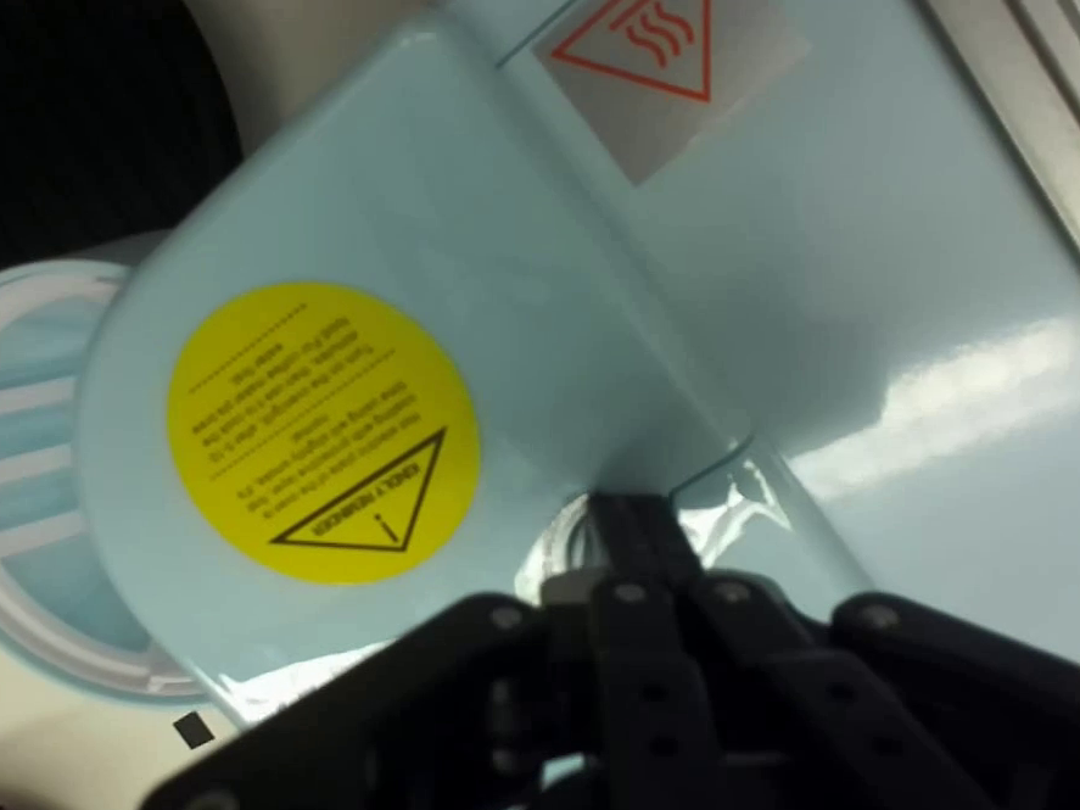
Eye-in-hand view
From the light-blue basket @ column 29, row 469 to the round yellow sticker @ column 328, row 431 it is 105 mm.
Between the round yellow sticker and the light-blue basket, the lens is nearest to the round yellow sticker.
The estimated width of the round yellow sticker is 64 mm.
